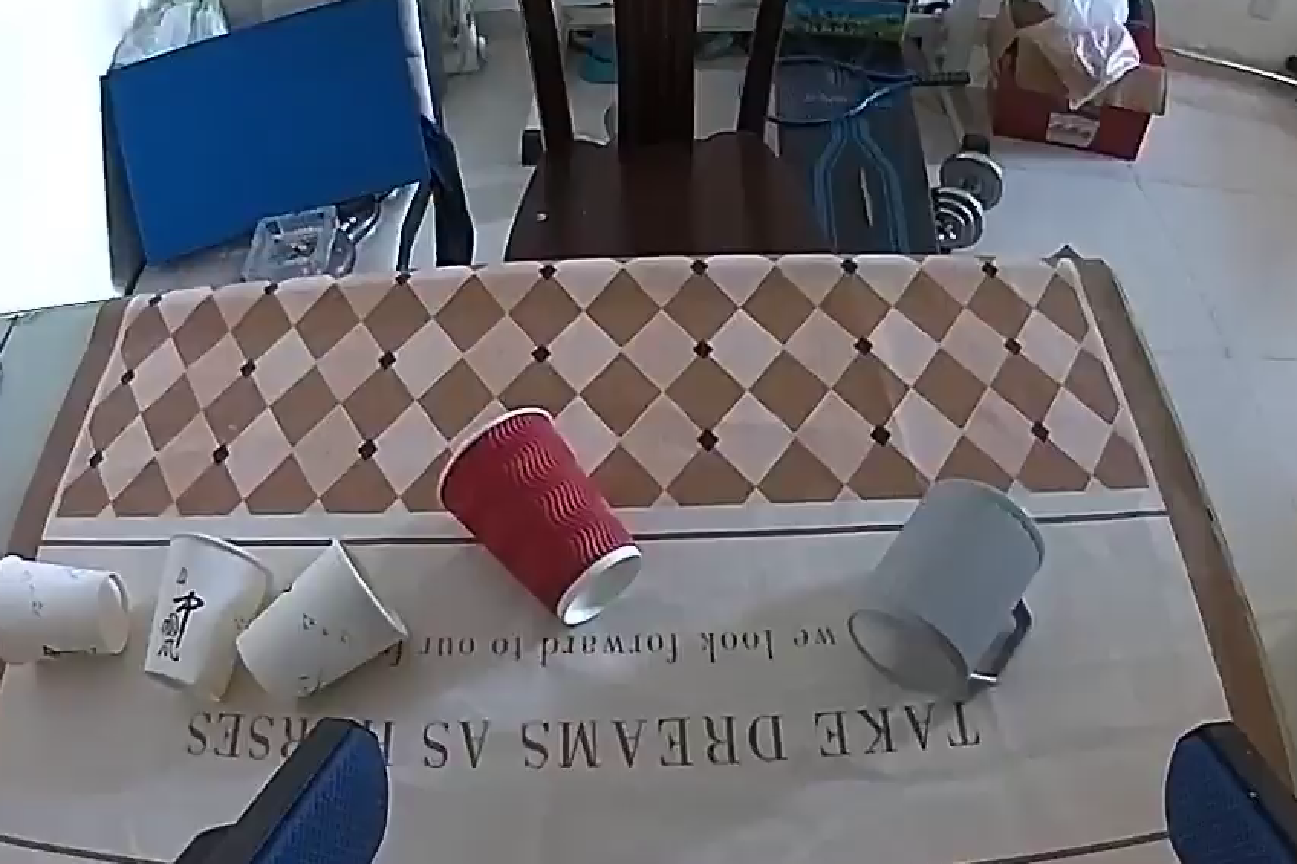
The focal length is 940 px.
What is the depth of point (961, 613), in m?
0.51
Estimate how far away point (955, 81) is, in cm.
220.0
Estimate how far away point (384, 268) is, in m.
1.17
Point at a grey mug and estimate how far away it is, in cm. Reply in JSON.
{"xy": [955, 587], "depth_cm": 51.1}
